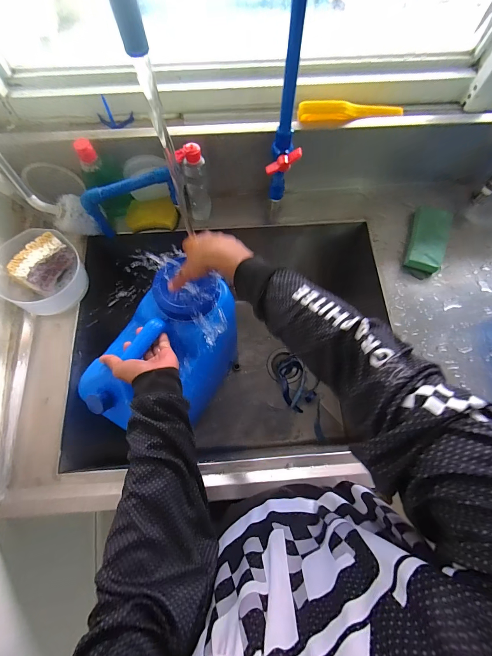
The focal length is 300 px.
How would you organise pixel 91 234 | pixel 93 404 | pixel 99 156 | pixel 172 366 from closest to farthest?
pixel 172 366
pixel 93 404
pixel 99 156
pixel 91 234

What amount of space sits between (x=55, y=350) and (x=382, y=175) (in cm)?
75.0

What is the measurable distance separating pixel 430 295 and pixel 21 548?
33.56 inches

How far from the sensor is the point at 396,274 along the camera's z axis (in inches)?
24.06

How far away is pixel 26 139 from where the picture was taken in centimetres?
52.6

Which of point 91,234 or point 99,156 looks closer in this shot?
point 99,156

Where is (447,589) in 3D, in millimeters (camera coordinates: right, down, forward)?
(106, 138, 157)

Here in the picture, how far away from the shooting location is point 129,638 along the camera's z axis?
0.241m

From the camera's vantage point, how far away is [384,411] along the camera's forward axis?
0.228 m

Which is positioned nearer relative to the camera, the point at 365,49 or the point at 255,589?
the point at 255,589

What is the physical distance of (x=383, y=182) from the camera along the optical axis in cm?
64.6

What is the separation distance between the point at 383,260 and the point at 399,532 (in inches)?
19.88

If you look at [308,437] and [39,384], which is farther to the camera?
[308,437]

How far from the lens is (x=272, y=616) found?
21.3 cm

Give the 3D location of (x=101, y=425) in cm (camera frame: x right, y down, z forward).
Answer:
(-26.0, 17.5, 53.6)

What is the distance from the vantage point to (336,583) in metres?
0.216

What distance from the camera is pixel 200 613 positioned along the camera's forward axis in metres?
0.263

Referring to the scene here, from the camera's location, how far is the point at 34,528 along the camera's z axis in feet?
1.647

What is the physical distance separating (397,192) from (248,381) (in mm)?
621

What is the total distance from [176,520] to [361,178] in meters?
0.725

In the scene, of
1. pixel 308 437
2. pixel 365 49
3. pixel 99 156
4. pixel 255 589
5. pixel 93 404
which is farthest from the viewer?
pixel 365 49

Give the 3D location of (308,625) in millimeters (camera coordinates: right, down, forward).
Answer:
(41, 195, 195)

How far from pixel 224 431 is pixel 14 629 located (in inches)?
20.84
